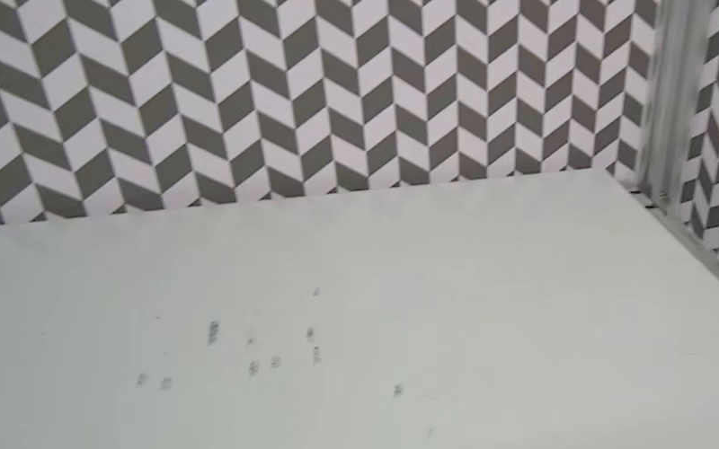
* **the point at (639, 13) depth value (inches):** 19
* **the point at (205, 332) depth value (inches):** 14
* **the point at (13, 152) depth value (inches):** 20
